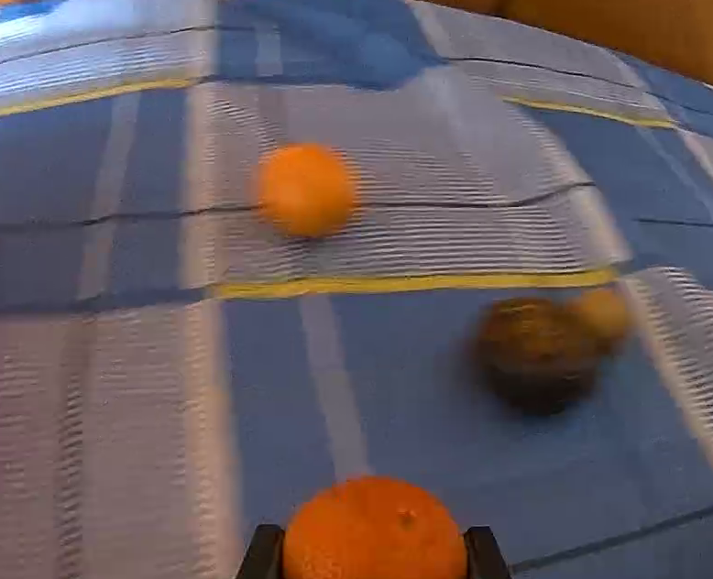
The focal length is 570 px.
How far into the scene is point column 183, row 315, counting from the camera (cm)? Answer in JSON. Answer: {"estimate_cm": 18.0}
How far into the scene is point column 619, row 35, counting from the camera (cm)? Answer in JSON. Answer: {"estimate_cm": 48.1}
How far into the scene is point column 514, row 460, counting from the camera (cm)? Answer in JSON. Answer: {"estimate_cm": 15.7}
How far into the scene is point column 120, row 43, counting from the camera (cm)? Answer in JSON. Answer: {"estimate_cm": 29.5}
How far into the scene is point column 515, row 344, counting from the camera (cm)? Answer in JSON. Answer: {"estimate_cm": 16.5}
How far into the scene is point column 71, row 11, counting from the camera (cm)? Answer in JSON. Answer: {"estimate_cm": 33.4}
